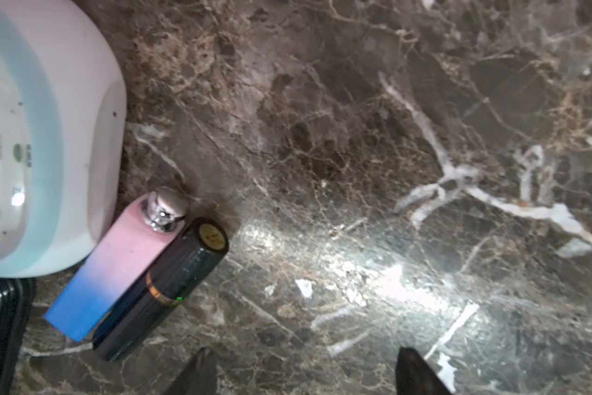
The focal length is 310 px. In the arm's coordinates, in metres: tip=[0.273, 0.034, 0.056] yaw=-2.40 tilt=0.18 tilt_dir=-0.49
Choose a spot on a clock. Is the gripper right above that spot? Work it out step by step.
Clock: at (2, 94)
Where the gripper would land: (313, 274)
Error right in the picture ≈ -0.090 m
Error up in the picture ≈ 0.075 m
Picture right, in the arm's axes = (cos(yaw), sin(yaw)) = (cos(-2.40), sin(-2.40)) = (-0.737, -0.675)
Picture up, in the arm's axes = (-sin(yaw), cos(yaw)) = (0.675, -0.737)
Move = error right × picture right + error up × picture up = -0.090 × (-0.737, -0.675) + 0.075 × (0.675, -0.737) = (0.117, 0.005) m
Target = tip + move = (0.273, 0.034) + (0.117, 0.005) = (0.390, 0.039) m
Length of the move = √(0.117² + 0.005²) = 0.117 m
Lined up (within 0.02 m)? 0.117 ≥ 0.02, so no
